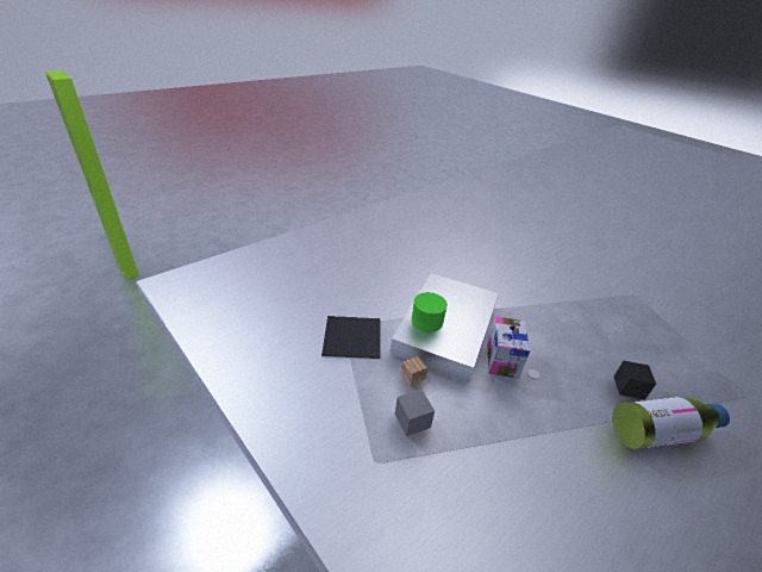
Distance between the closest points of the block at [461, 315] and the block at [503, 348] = 0.7 cm
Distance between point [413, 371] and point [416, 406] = 6.8 cm
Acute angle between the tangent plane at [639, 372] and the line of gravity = 90°
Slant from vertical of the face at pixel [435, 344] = 90°
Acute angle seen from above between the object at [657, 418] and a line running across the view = 9°
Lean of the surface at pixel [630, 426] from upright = 0°
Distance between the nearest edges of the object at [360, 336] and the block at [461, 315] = 1.5 cm
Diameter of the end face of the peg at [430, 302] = 5.2 cm
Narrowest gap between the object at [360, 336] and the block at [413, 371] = 4.1 cm
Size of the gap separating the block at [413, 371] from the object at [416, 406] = 3.5 cm
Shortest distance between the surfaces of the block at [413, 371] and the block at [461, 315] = 0.9 cm
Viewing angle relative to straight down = 53°
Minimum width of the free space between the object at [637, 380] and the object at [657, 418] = 2.5 cm
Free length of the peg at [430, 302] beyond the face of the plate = 3.8 cm
